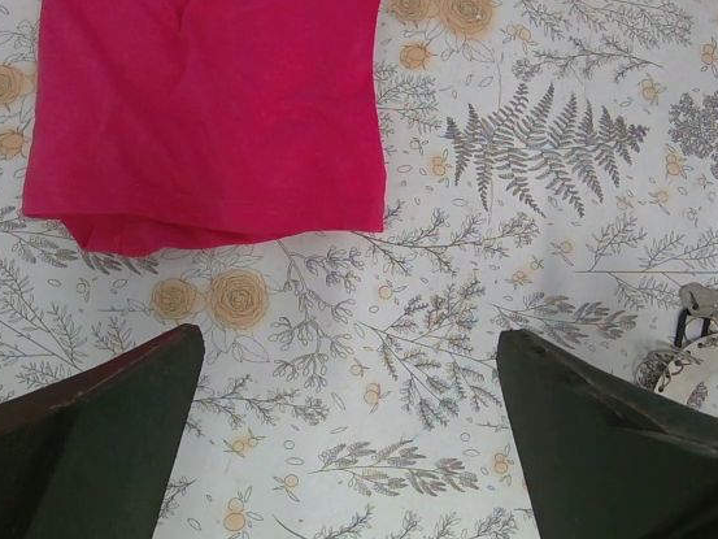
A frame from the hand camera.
From where this photo was taken, how far away is the spot at [422, 322] (centimetres)? Reply in plain English.
=> I'd say 33.9 cm.
Is the spot at [355, 508] more in the foreground than the spot at [109, 373]? Return a boolean.
=> False
Could you estimate how far the spot at [409, 527] is from the camera (centimetres)? Reply in plain English.
=> I'd estimate 32.4 cm.
Estimate how far the spot at [125, 440] lies from the spot at [147, 391] in the physical scene. In centimetres, please. Reply in plain English.
=> I get 1.3 cm.
Which is nearer to the camera, would you say: the spot at [147, 391] or the spot at [77, 417]? Reply in plain English.
=> The spot at [77, 417] is nearer the lens.
Taking 5 cm as the threshold, is the spot at [125, 440] beyond it from the camera? Return a boolean.
=> True
